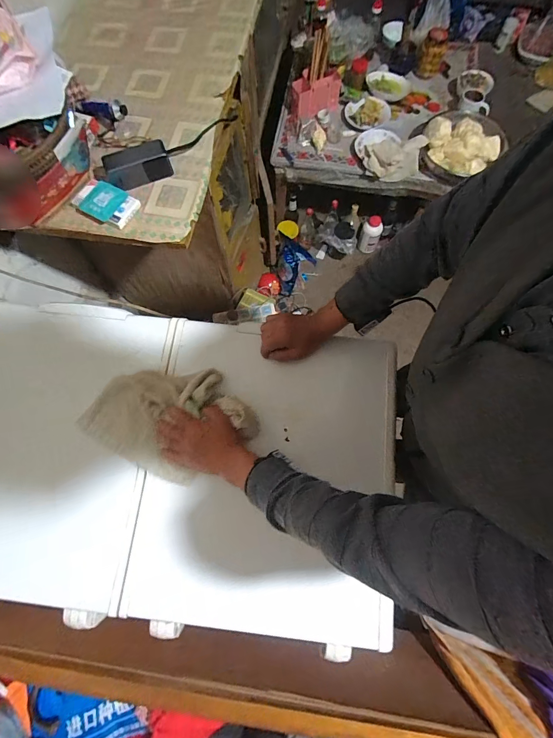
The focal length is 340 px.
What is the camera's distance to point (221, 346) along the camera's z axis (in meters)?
0.653

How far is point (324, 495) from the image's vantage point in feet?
1.363

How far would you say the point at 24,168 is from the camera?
579 mm

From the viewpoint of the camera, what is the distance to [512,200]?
285mm

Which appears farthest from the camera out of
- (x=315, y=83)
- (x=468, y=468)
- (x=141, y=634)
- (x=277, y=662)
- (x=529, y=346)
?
(x=315, y=83)

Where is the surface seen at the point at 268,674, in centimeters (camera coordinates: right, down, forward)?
(-1.7, 66.9, 73.6)

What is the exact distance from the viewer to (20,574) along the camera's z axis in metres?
0.550

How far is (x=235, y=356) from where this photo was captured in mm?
663

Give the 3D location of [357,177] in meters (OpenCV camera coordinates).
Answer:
(0.312, -0.736, 1.291)

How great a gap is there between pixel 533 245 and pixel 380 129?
139.1 centimetres

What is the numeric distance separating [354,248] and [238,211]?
25.96 inches

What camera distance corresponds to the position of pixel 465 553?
24.9cm

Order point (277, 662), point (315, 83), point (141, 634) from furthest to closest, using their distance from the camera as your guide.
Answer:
point (315, 83)
point (277, 662)
point (141, 634)

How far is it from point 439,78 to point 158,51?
3.966 ft

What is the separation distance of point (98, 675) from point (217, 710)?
214mm

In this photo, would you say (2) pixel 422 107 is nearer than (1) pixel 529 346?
No

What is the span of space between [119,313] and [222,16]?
2.842ft

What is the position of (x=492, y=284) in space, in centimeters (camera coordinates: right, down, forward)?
(17.6, -6.9, 27.3)

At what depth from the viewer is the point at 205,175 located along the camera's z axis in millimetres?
727

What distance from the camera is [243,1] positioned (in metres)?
0.911

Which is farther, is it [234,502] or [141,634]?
[141,634]

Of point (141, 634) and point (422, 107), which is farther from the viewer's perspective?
point (422, 107)

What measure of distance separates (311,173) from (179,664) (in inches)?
59.22
